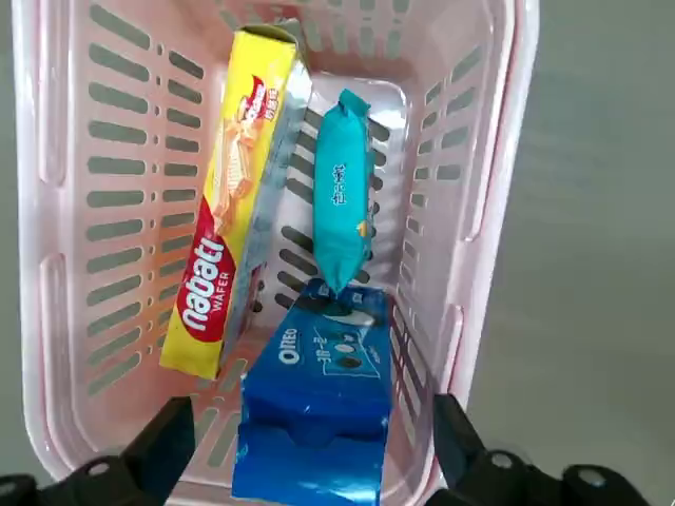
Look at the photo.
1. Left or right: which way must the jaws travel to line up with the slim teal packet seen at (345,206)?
Right
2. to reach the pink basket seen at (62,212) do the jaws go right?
No
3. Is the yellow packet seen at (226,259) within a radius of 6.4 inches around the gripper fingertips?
Yes
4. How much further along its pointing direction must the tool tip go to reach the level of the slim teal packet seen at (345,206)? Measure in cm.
12.1 centimeters
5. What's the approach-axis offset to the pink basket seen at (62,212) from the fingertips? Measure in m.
0.034 meters
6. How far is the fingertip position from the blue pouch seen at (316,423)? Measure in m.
0.010 meters
